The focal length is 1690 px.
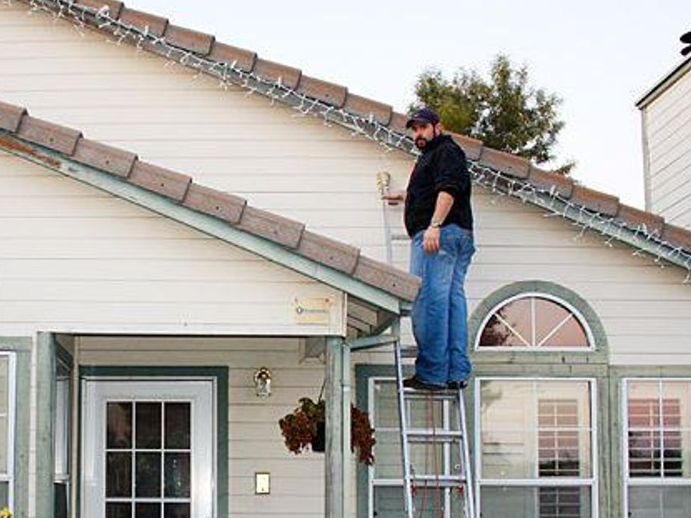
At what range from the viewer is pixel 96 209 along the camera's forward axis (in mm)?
10143

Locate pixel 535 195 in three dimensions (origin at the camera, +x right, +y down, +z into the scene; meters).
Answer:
(1.35, -0.45, 12.02)

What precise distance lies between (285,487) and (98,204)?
2.96 meters

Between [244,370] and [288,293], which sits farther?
[244,370]

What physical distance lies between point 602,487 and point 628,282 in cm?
148

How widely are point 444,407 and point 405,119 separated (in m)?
2.11

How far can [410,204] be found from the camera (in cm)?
1111

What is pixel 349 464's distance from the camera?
10186 millimetres

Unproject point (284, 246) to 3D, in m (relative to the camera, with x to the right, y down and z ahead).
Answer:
(-0.36, -0.07, 9.85)

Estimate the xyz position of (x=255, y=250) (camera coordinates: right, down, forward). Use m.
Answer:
(-0.53, -0.05, 9.92)

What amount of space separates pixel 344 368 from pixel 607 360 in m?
2.78

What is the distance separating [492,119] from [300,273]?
18.0m

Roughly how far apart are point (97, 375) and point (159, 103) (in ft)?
6.85

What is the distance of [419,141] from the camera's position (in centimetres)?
1111

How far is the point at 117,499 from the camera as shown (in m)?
12.4

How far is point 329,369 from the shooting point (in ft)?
33.1

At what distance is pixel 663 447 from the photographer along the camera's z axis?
12130mm

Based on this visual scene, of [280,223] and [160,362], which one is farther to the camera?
[160,362]

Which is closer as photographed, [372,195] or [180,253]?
[180,253]

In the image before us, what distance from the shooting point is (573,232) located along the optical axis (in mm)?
12198

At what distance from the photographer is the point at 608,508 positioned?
1203 cm
